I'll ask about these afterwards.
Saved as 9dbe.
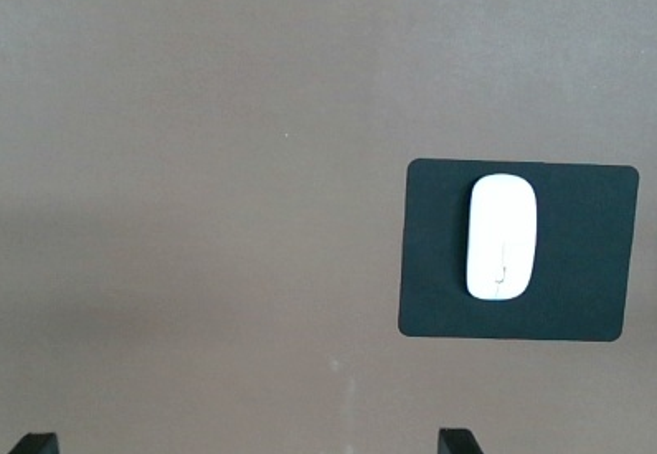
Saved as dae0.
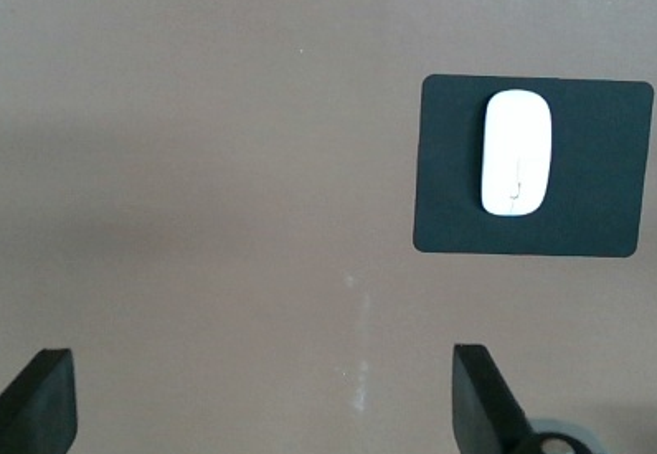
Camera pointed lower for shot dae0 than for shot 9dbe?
yes
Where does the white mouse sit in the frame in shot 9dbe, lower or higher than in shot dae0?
lower
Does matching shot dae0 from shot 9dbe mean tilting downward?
yes
